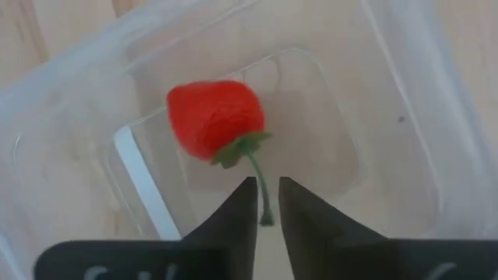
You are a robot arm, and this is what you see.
- How much do the fingers need to go left or right to get in line with the red strawberry at (214, 117)? (in centimetres)
- Roughly 2.4 centimeters left.
- Which direction along the image's vertical axis must the gripper shift to point at the red strawberry at (214, 117)?
- Go up.
- Work out how far the red strawberry at (214, 117) is from the camera's viewpoint. (in centimetres)
- That's 10.3 centimeters.
